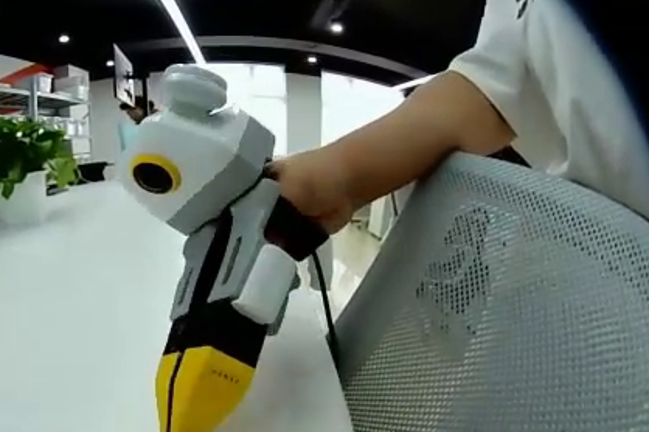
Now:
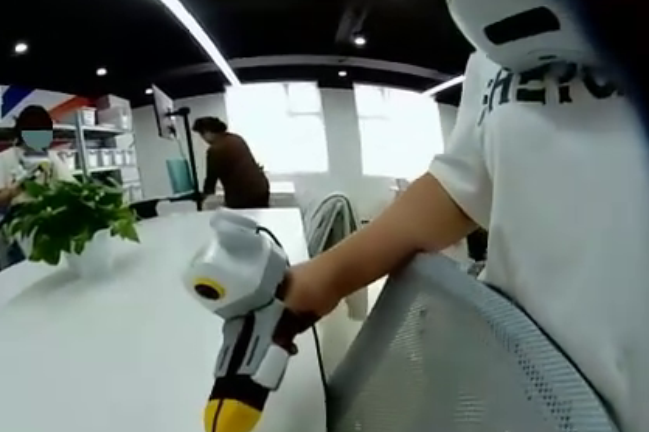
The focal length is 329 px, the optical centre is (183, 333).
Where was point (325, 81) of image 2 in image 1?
[292, 66]
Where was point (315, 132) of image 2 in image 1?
[277, 116]
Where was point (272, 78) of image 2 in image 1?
[239, 59]
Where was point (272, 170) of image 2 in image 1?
hidden
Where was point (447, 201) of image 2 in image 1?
[483, 100]
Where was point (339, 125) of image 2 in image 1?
[301, 110]
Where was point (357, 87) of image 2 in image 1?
[325, 75]
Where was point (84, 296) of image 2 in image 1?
[6, 242]
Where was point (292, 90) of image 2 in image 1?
[258, 73]
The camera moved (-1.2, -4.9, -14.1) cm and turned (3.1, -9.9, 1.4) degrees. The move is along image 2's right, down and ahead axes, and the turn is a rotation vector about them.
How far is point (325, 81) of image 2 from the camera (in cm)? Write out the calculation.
In image 1: (292, 66)
Lens distortion: too large to triangulate
Estimated depth ≈ 393.6 cm
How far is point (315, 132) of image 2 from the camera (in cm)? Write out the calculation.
In image 1: (277, 116)
Lens distortion: too large to triangulate
Estimated depth ≈ 443.7 cm
